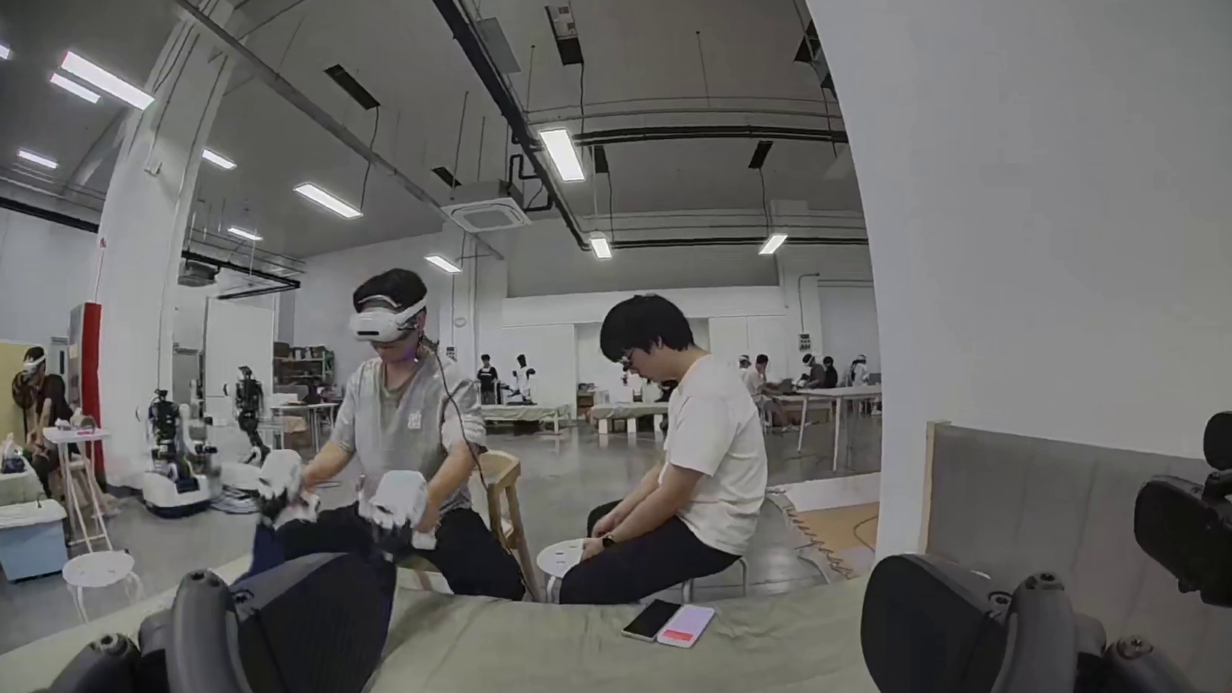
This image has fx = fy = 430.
How long is the shirt seen at (714, 430) physically?
Answer:
About 489 millimeters.
